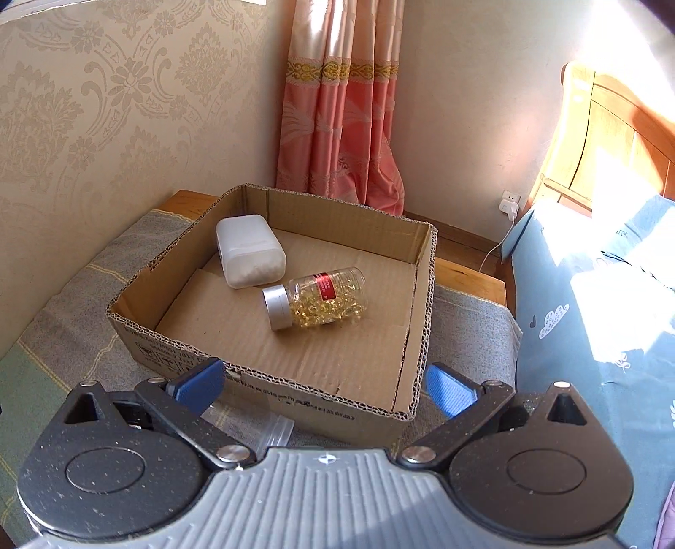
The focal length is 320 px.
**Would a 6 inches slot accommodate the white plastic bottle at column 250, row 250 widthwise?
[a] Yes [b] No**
[a]

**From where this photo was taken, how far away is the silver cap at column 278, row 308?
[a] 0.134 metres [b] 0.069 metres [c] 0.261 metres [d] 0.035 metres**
[c]

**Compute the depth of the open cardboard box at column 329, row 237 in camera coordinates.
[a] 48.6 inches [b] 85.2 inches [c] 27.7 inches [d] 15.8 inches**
[d]

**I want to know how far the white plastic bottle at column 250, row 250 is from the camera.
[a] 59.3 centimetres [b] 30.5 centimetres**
[b]

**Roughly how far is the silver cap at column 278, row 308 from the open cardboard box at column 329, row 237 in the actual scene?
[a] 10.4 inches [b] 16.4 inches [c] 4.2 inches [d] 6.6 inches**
[d]

